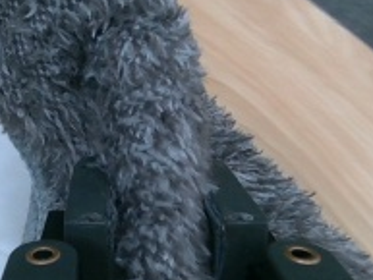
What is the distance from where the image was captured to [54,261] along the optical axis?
2.57 inches

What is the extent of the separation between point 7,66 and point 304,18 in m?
0.335

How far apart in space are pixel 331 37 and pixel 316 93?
0.211 ft

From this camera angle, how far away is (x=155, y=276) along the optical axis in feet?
0.241

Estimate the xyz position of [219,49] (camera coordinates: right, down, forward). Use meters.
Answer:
(0.025, -0.074, 0.358)

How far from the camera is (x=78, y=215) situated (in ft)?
0.242

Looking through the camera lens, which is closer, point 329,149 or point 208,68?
point 329,149

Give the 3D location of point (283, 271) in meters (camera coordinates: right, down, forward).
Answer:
(0.015, 0.021, 0.069)

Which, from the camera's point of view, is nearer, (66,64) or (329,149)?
(66,64)

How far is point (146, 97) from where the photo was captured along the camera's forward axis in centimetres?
8.9

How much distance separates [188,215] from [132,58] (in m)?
0.036

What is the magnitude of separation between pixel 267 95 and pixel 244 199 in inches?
10.37

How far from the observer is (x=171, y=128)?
0.285 ft

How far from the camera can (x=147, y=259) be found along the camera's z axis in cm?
7.5

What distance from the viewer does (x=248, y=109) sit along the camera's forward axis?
0.330m

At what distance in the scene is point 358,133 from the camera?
0.331m

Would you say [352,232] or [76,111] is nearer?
[76,111]
